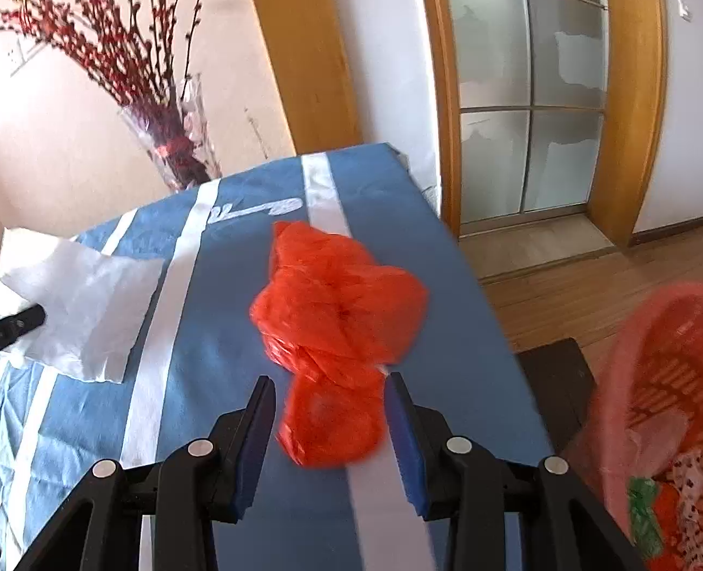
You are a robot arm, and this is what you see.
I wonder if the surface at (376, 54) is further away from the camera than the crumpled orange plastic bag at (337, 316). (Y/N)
Y
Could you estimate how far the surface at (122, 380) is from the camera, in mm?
184 millimetres
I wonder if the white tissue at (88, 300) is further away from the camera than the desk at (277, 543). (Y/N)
Y
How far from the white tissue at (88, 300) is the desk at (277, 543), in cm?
23.1 centimetres
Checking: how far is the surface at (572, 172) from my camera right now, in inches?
49.2 inches
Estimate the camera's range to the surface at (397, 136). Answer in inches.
31.0 inches
